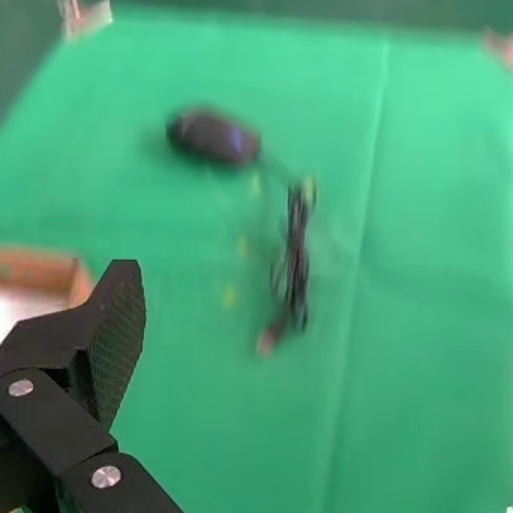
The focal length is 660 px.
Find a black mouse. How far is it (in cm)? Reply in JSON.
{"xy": [209, 137], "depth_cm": 65.7}
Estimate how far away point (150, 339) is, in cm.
55.5
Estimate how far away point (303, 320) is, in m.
0.56
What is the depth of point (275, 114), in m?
0.71
